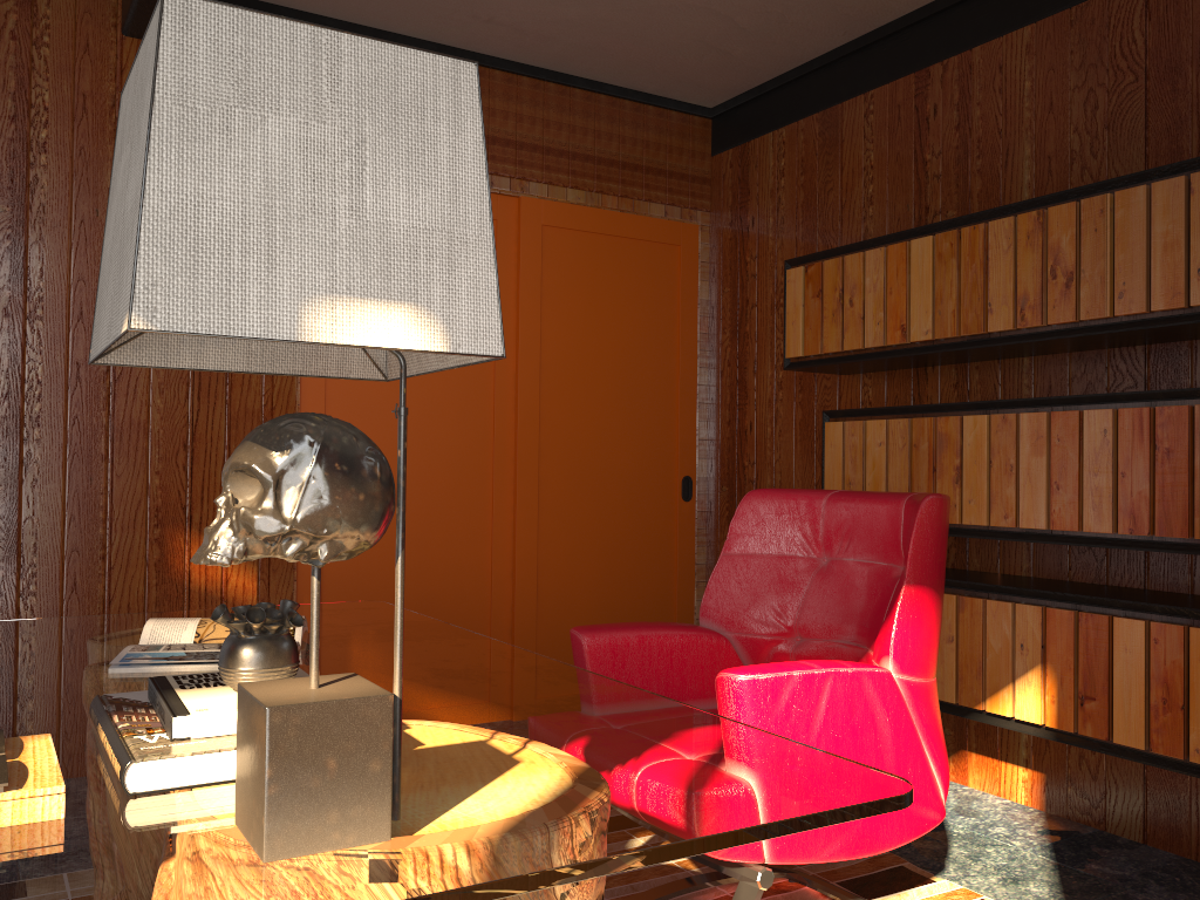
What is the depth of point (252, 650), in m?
1.290
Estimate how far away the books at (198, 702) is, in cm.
134.7
